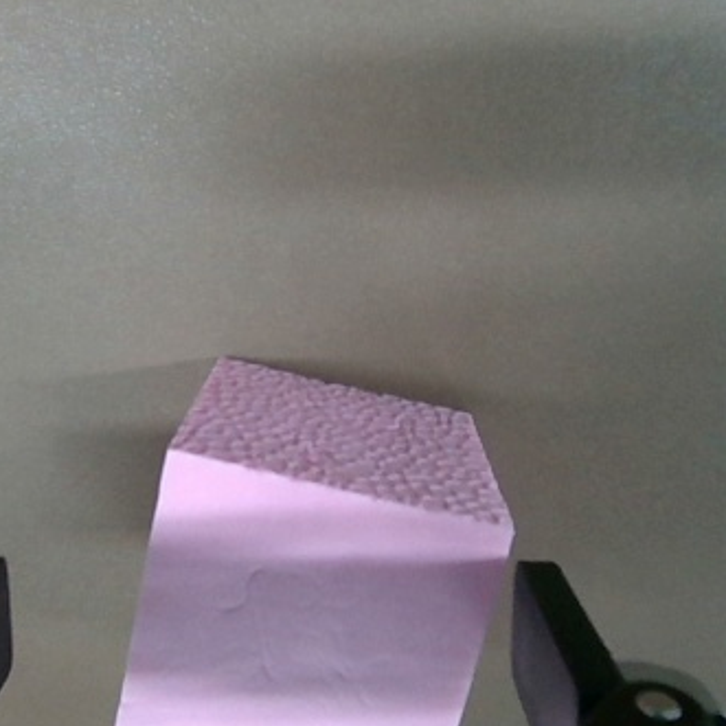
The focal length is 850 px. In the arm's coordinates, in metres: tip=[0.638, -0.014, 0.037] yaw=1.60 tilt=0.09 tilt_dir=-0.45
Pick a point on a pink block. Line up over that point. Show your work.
Pink block: pixel (321, 621)
Spot straight below the gripper: (260, 609)
Gap right in the picture: about 0.012 m
Gap up in the picture: about 0.009 m
Picture right, in the arm's axes = (cos(yaw), sin(yaw)) = (cos(1.60), sin(1.60)) = (-0.029, 1.000)
Picture up, in the arm's axes = (-sin(yaw), cos(yaw)) = (-1.000, -0.029)
Move = gap right * picture right + gap up * picture up = 0.012 * (-0.029, 1.000) + 0.009 * (-1.000, -0.029) = (-0.009, 0.012) m
New position = tip + move = (0.638, -0.014) + (-0.009, 0.012) = (0.629, -0.002) m
Distance to move = sqrt((-0.009)^2 + 0.012^2) = 0.015 m
Already lined up (within 0.02 m)? 0.015 < 0.02, so yes
